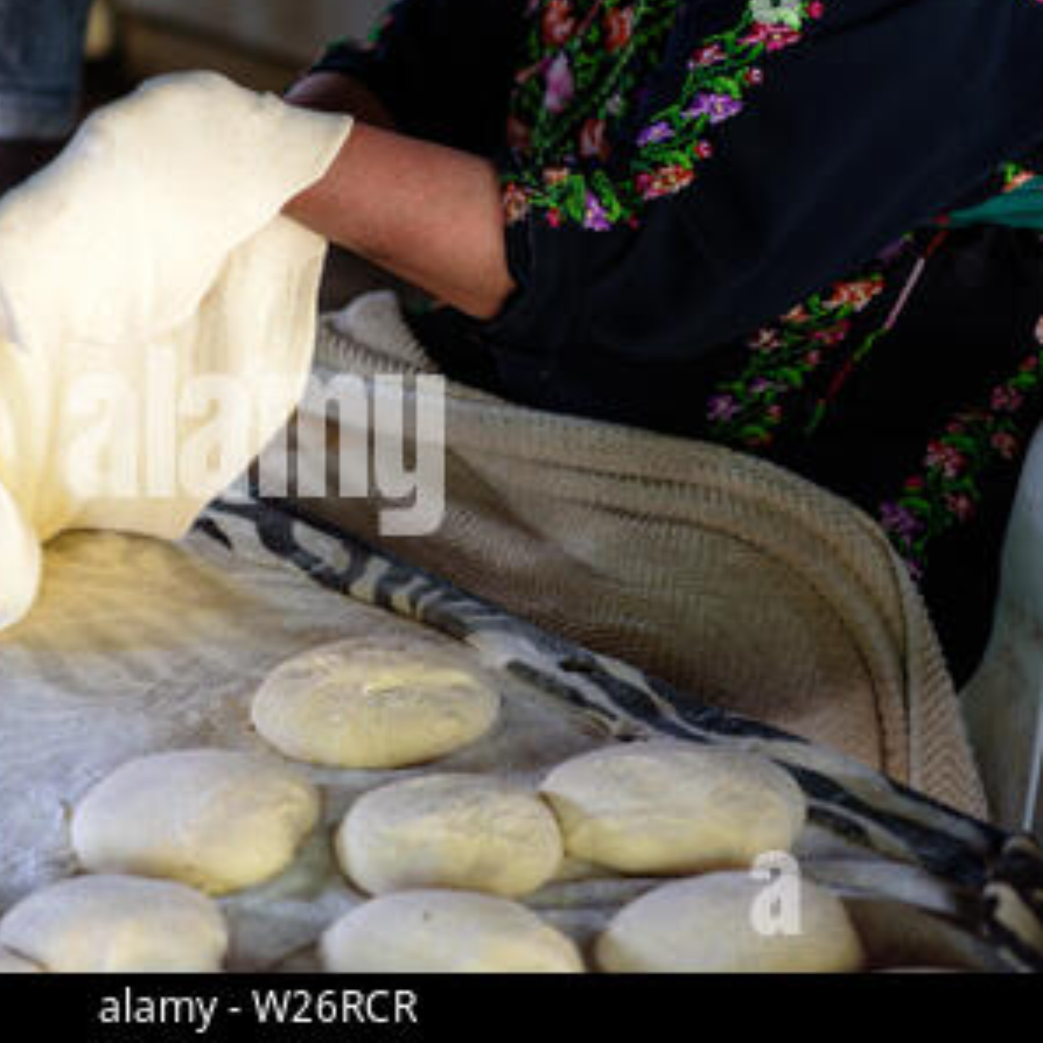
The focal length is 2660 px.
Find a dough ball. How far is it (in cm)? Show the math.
Pixel: (673, 806)
Endpoints: (544, 796), (806, 810)
Apparent span = sqrt((806 - 544)**2 + (810 - 796)**2) = 262 px
Actual span ~ 11.0 cm
Depth = focal length * actual span / apparent span = 2660 * 11.0 / 262 = 111.7 cm
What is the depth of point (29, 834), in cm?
113.3
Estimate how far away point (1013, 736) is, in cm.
133.7
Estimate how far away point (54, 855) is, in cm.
112.1
